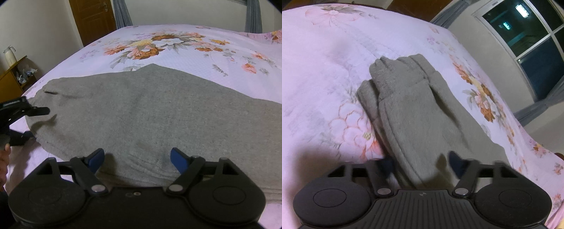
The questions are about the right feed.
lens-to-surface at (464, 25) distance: 1.407m.
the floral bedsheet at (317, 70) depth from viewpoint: 0.105m.
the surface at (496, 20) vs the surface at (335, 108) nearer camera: The surface at (335, 108).
